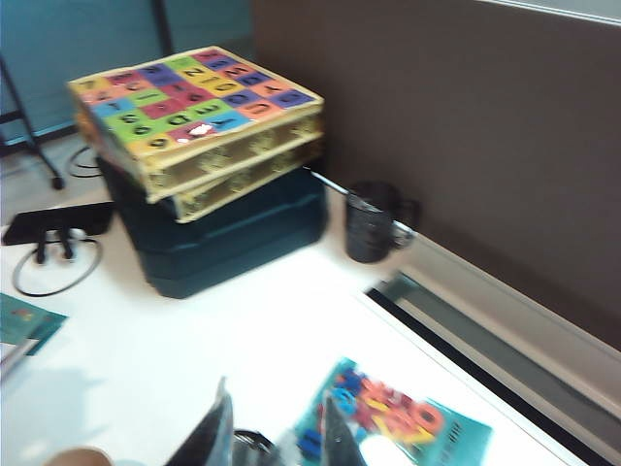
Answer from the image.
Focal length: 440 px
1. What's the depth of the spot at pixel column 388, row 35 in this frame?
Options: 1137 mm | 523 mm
523 mm
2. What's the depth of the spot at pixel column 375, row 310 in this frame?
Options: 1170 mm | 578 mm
578 mm
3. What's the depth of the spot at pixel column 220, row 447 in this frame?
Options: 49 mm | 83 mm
83 mm
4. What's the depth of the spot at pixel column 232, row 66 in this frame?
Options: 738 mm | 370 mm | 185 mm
738 mm
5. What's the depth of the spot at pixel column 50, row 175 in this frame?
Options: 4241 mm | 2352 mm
2352 mm
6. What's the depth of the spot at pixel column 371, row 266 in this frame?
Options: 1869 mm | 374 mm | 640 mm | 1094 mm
640 mm
